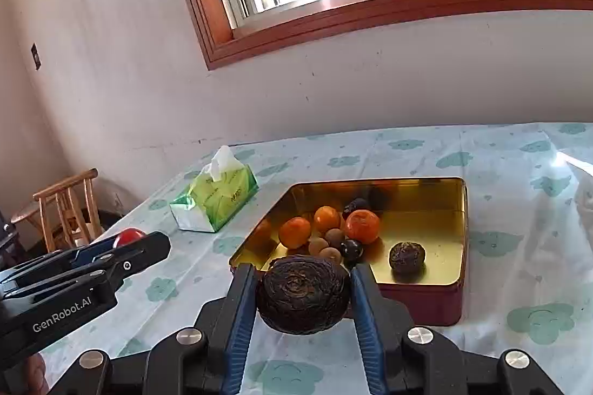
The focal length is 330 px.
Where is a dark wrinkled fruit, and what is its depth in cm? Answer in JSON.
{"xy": [304, 295], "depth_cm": 11.1}
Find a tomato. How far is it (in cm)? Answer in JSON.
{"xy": [130, 234], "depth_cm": 20.1}
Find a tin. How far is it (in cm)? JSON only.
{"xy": [425, 301], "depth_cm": 24.6}
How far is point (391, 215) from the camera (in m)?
0.420
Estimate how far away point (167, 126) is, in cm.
129.0
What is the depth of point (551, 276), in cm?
24.8
